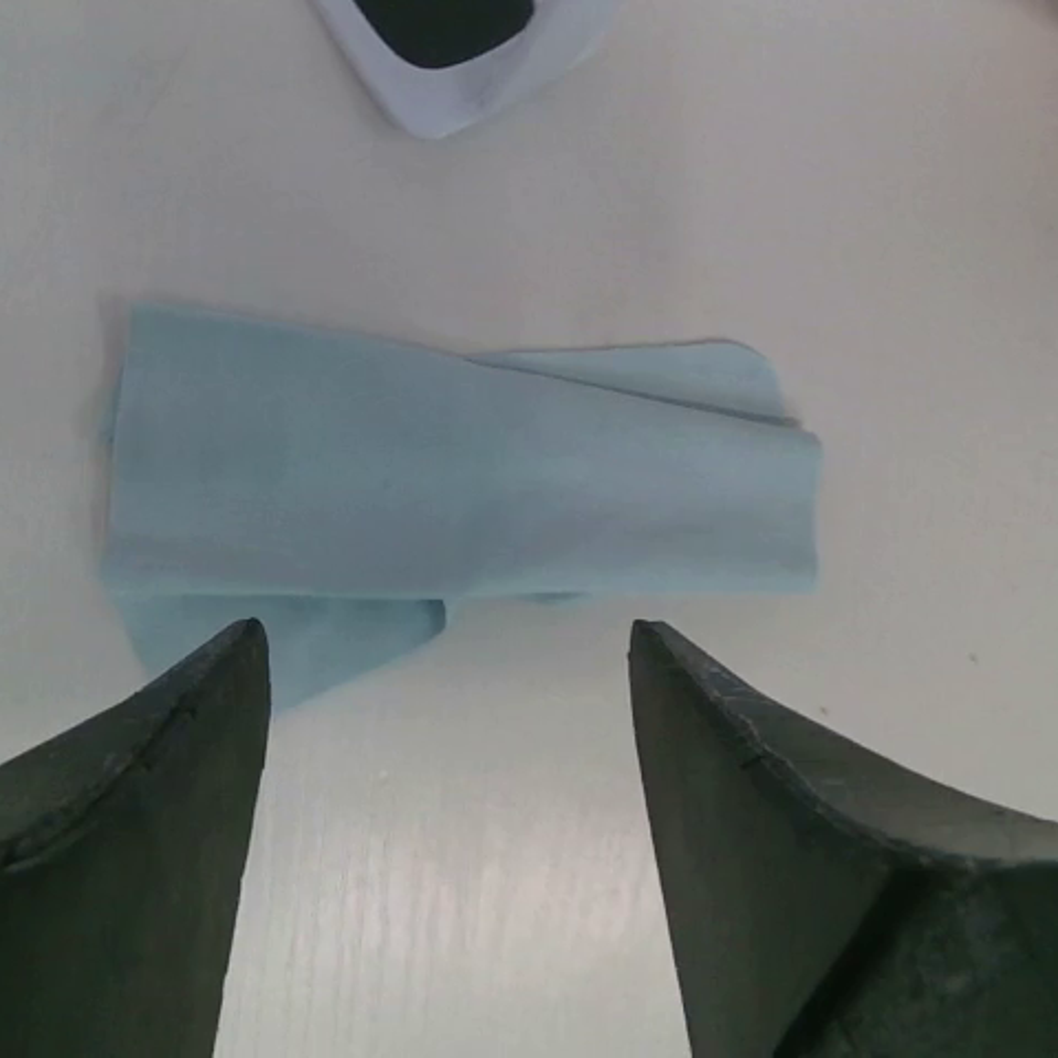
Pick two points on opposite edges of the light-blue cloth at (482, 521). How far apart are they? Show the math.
Physical size ≈ 14.1 cm
Edges: (111, 497), (812, 543)
Size in the image = √((812 - 111)² + (543 - 497)²) = 703 px
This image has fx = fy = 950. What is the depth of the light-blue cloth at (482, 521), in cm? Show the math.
Depth = focal length · physical size / size in the image = 950 · 14.1 / 703 = 19.1 cm
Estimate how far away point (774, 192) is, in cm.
19.5
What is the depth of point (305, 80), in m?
0.177
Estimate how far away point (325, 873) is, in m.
0.187
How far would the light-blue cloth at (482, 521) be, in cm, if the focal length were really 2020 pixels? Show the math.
Depth = focal length · physical size / size in the image = 2020 · 14.1 / 703 = 40.5 cm
